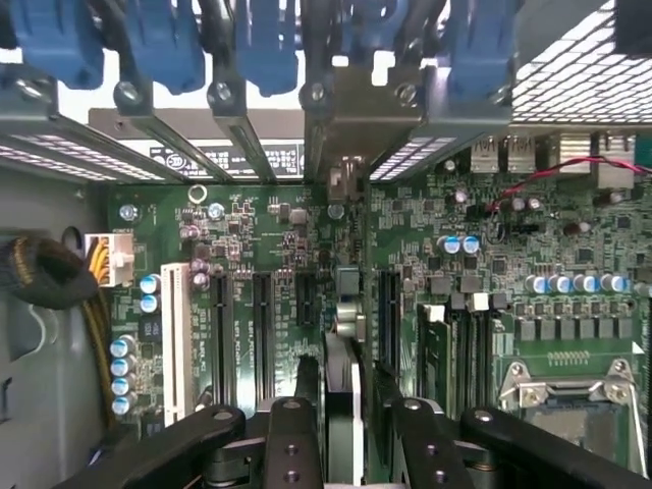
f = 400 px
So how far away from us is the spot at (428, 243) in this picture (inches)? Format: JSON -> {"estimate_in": 7.9}
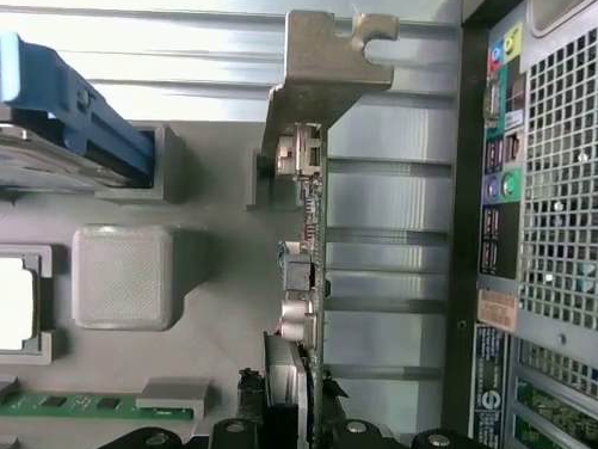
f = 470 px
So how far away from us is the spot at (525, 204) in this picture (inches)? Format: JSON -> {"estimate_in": 8.7}
